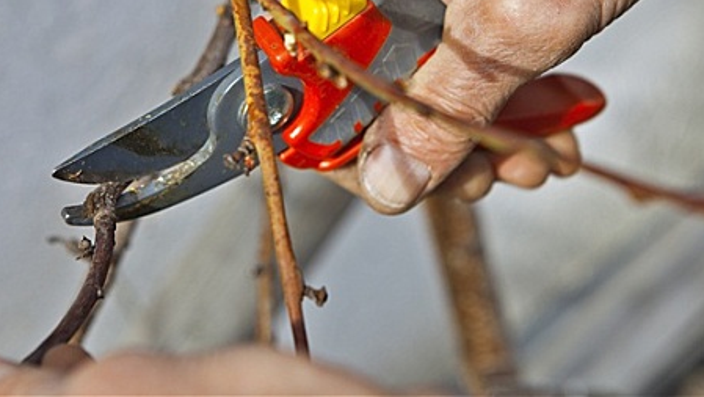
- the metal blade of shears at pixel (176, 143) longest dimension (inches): 4
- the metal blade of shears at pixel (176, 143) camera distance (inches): 25
